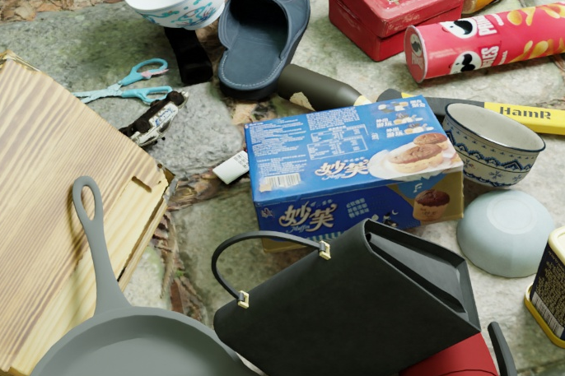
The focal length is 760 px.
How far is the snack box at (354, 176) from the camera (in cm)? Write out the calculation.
Edge pixels: (250, 192), (461, 160)
Actual size ≈ 22.1 cm
Apparent size = √((461 - 250)² + (192 - 160)²) = 213 px
Depth = focal length × actual size / apparent size = 760 × 22.1 / 213 = 78.9 cm
